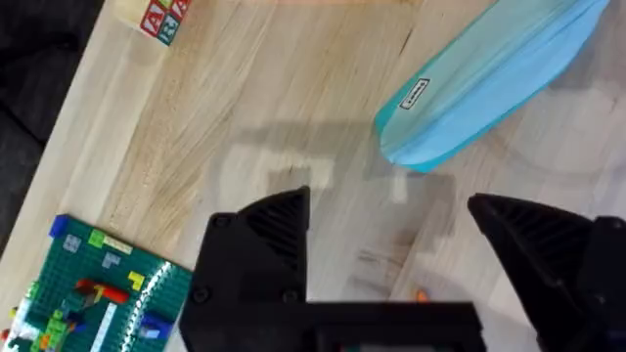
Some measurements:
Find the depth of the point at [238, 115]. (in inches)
Approximately 14.9 inches
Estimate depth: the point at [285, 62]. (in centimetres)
Approximately 37.8 centimetres
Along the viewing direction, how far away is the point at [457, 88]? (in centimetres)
Approximately 28.1 centimetres
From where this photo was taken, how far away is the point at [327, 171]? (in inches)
Approximately 14.6 inches
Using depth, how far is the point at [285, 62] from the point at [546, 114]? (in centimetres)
Approximately 27.0 centimetres
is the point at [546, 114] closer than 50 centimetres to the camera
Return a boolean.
True
